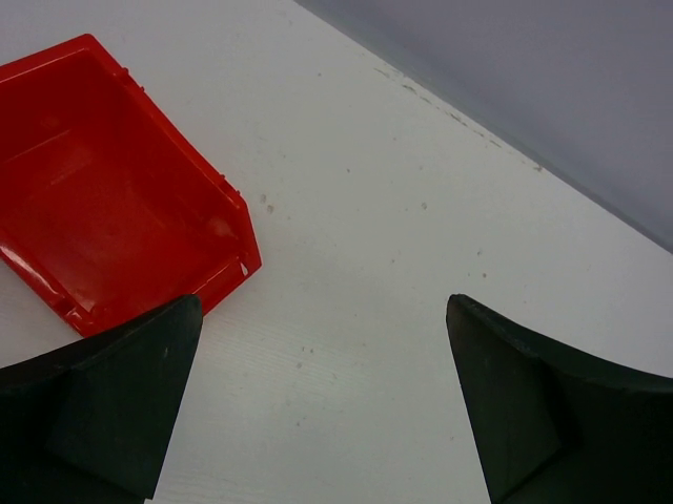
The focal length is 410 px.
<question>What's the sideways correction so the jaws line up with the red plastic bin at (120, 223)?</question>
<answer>157 mm to the left</answer>
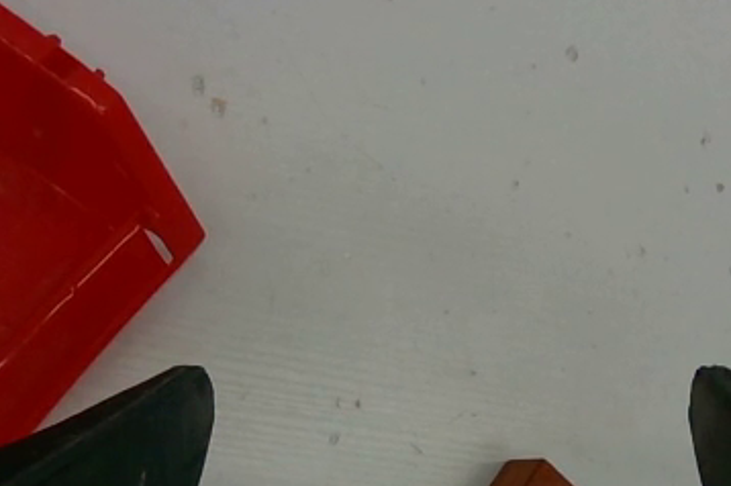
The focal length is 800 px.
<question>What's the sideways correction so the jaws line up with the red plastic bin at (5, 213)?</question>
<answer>156 mm to the left</answer>
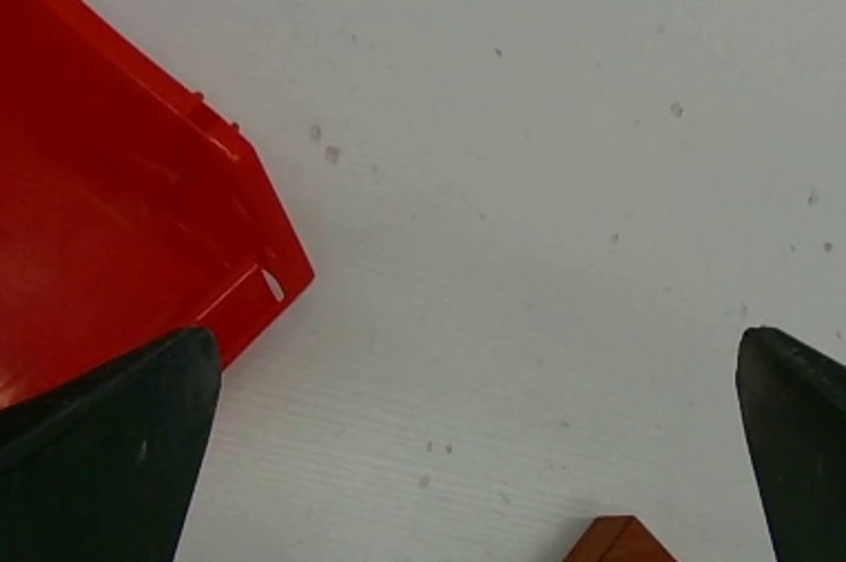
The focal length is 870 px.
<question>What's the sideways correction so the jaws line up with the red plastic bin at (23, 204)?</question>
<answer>167 mm to the left</answer>
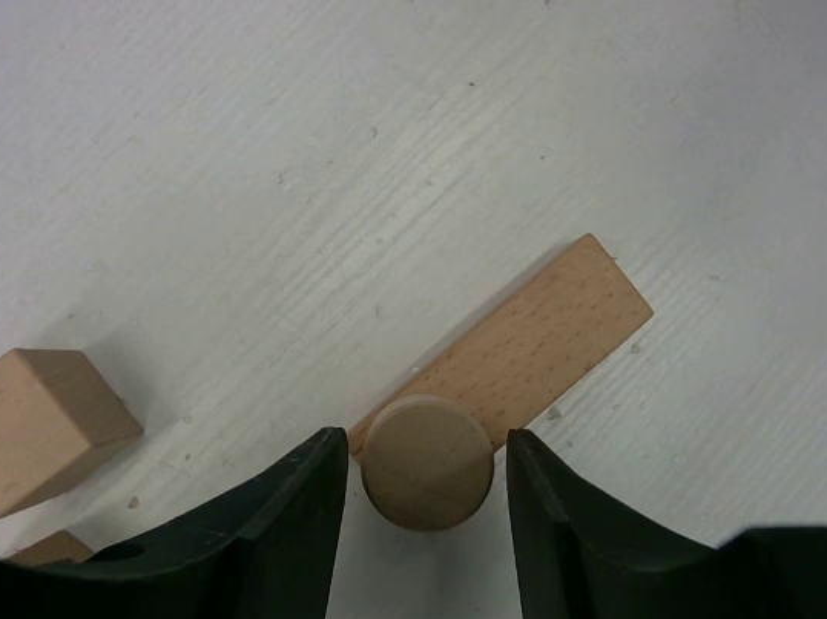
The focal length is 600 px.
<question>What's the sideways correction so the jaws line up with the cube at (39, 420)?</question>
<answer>89 mm to the left</answer>
